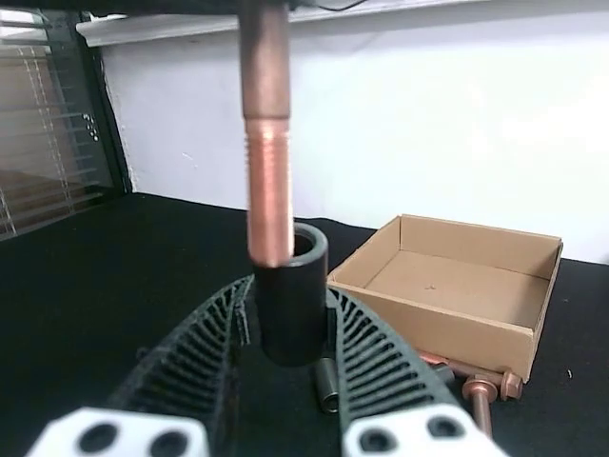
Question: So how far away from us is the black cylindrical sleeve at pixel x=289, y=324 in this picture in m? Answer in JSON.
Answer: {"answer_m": 0.111}

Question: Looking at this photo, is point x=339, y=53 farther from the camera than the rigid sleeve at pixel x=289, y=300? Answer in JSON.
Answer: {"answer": true}

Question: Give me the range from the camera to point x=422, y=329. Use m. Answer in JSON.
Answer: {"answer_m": 0.308}

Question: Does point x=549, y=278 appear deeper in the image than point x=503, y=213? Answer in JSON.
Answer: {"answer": false}

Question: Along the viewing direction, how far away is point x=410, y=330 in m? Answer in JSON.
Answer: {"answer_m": 0.314}

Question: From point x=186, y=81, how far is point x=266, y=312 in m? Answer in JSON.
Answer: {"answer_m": 0.573}

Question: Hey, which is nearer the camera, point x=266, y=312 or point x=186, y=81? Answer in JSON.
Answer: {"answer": "point x=266, y=312"}

